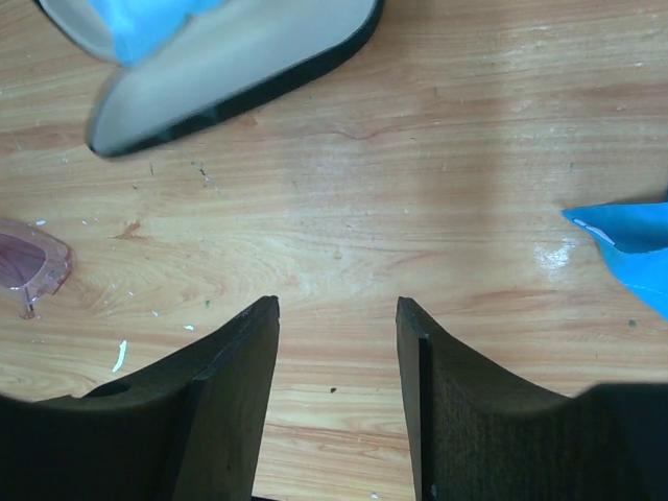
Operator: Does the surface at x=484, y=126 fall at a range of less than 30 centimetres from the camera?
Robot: yes
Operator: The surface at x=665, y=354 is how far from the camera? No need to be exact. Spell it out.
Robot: twenty centimetres
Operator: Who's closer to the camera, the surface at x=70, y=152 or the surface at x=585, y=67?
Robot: the surface at x=585, y=67
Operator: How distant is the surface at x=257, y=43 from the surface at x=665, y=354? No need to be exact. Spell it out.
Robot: twenty-four centimetres
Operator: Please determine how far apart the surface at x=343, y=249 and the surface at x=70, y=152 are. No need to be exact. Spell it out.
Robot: eighteen centimetres
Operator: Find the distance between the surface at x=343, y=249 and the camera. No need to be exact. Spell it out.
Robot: twenty-four centimetres
